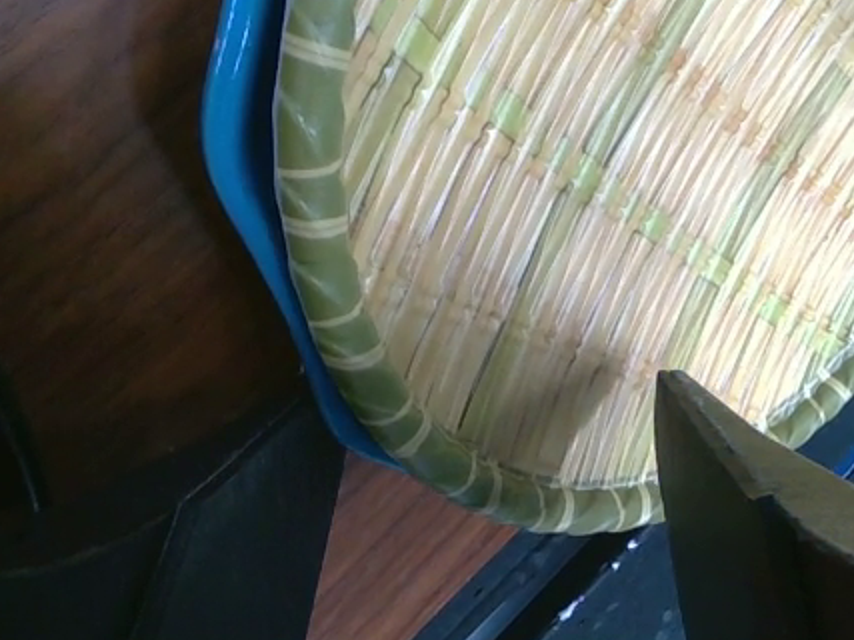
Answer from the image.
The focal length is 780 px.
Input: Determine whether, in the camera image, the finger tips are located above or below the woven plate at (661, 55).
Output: The finger tips appear below the woven plate at (661, 55) in the camera image.
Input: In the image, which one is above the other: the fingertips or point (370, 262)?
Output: In the image, point (370, 262) is above the fingertips.
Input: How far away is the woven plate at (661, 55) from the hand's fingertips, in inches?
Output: That's about 2.7 in.
